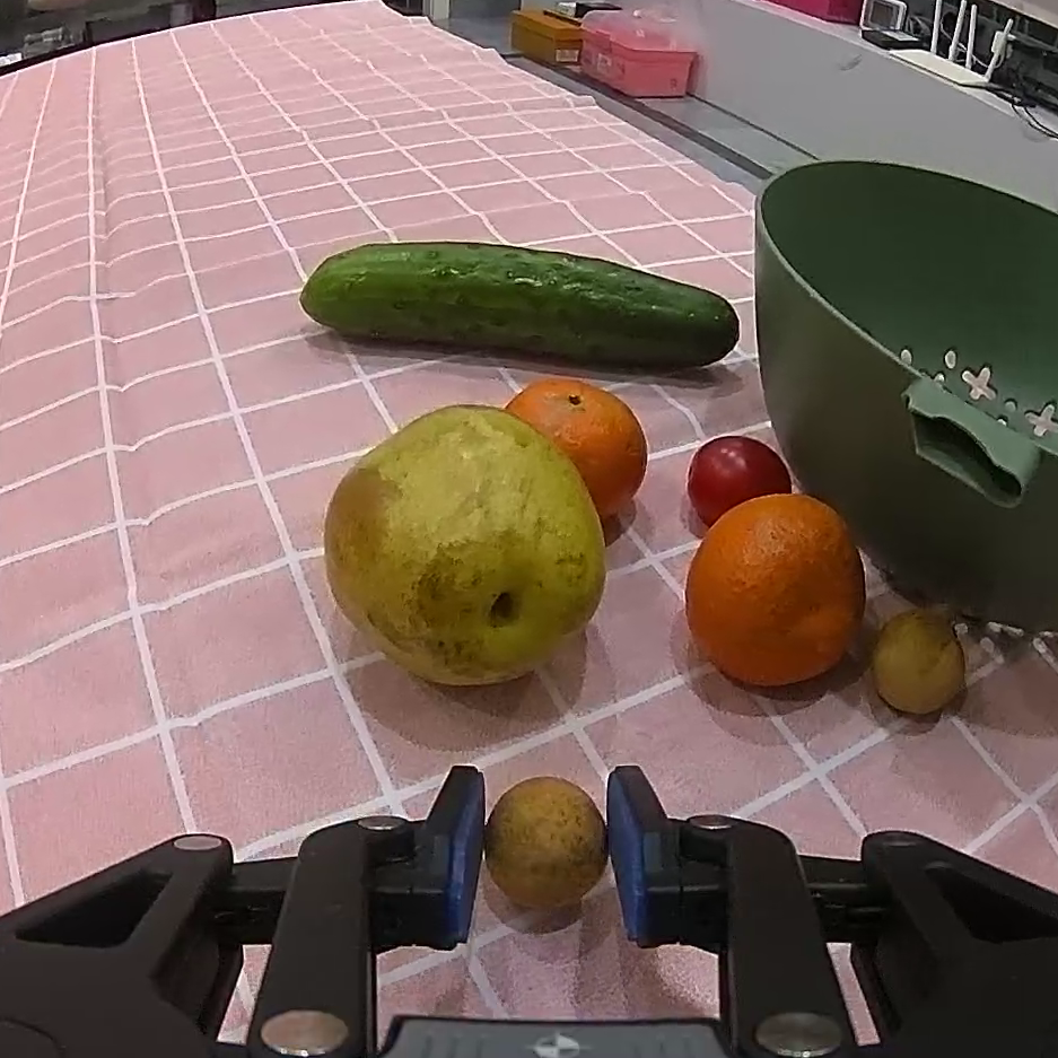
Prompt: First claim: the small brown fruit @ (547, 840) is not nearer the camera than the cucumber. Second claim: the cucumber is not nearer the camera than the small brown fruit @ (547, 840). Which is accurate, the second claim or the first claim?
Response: The second claim

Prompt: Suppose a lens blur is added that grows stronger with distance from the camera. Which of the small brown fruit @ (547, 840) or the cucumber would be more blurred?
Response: The cucumber

